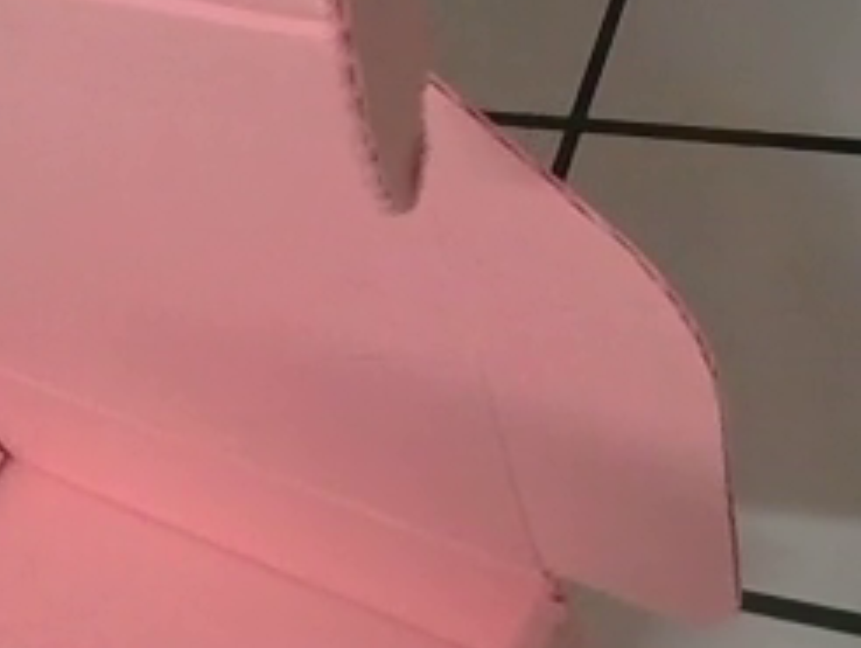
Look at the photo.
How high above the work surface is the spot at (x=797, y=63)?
about 0.0 cm
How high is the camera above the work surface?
about 23.4 cm
